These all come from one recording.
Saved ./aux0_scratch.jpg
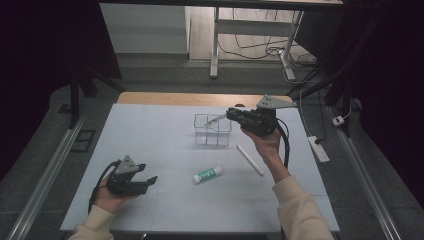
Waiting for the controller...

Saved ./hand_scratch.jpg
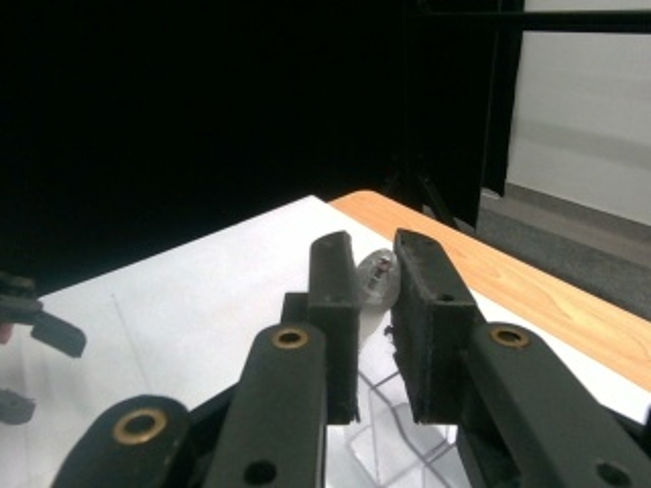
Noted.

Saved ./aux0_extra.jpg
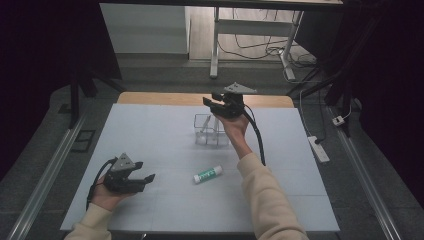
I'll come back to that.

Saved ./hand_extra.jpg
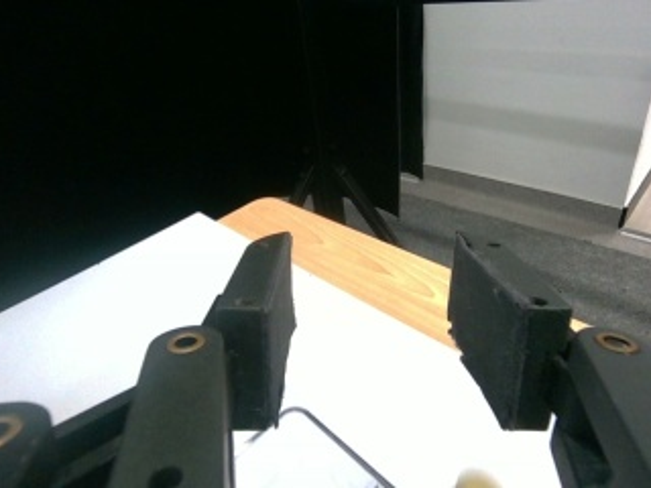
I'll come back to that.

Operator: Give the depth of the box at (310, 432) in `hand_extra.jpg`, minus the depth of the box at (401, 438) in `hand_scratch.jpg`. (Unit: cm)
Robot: 6
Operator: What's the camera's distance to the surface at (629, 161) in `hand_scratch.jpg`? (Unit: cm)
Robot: 147
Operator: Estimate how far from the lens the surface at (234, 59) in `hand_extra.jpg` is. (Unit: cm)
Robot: 106
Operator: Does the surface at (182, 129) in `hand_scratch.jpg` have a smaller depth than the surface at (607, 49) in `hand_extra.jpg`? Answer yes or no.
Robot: yes
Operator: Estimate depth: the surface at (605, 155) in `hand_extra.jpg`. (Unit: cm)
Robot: 137
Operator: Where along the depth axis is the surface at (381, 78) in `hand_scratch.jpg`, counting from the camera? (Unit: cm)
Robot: 129
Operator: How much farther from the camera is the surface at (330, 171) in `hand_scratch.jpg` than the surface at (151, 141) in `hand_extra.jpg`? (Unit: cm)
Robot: 34
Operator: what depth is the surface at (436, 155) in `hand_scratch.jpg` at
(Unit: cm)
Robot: 147
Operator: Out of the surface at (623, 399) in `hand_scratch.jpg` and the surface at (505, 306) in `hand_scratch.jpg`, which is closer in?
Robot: surface at (623, 399) in `hand_scratch.jpg`
